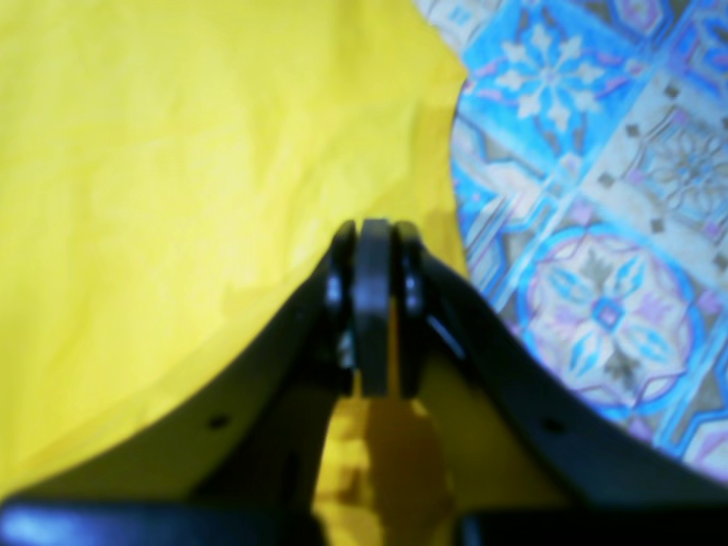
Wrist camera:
In this image, the depth of the surface at (x=377, y=233) is roughly 0.104 m.
Ranking the surface at (x=289, y=93) and the surface at (x=479, y=344) by depth, the farther comes out as the surface at (x=289, y=93).
Of the surface at (x=401, y=95) and the surface at (x=435, y=477), the lower depth value goes to the surface at (x=435, y=477).
Along the camera's viewing axis, the surface at (x=20, y=260) is 0.201 m out.
In this image, the depth of the surface at (x=283, y=99) is roughly 0.222 m.
